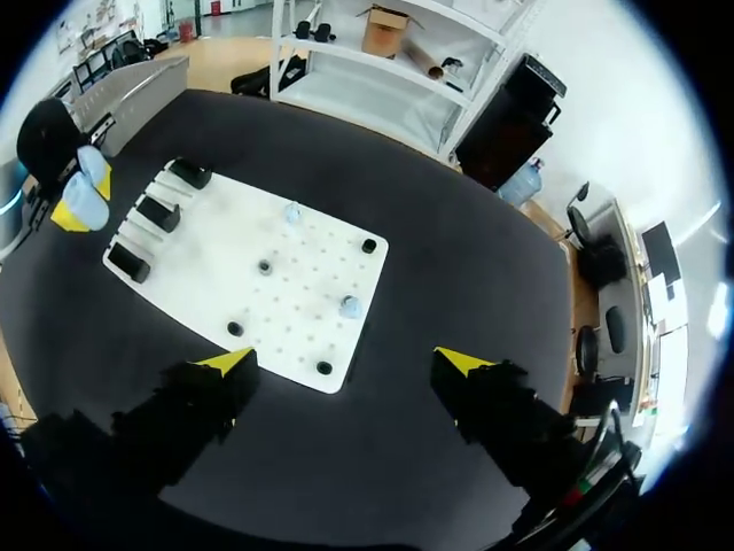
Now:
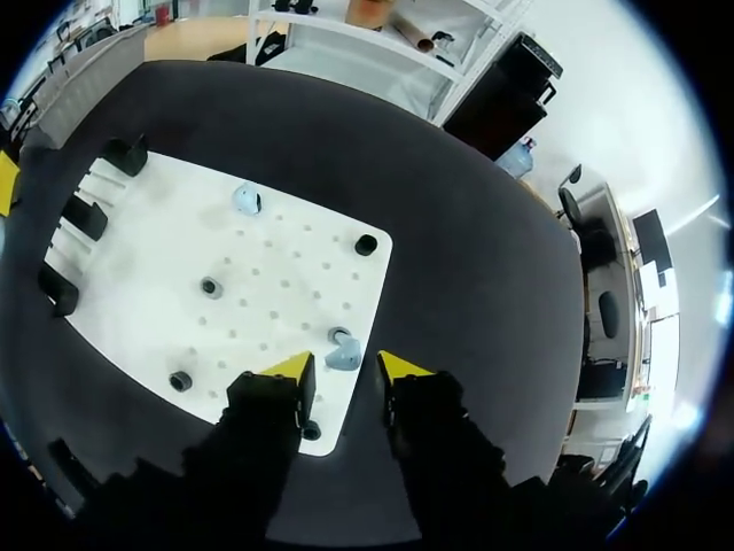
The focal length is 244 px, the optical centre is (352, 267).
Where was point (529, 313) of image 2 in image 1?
[506, 307]
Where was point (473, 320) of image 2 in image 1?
[451, 306]
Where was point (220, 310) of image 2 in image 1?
[269, 284]
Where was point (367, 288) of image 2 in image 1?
[369, 274]
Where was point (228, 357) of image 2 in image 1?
[272, 315]
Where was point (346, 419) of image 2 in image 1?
[350, 368]
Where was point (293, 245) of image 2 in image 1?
[320, 244]
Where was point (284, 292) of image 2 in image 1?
[314, 274]
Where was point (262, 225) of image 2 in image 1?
[299, 231]
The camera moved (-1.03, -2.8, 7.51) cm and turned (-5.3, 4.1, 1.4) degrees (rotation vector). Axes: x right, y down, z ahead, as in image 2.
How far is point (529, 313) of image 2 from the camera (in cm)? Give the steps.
Same point in image 1: (506, 307)
Lens distortion: too large to triangulate
Estimated depth: about 20.9 cm
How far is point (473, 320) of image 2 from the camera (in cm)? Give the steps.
Same point in image 1: (451, 306)
Lens distortion: too large to triangulate
Estimated depth: about 18.2 cm
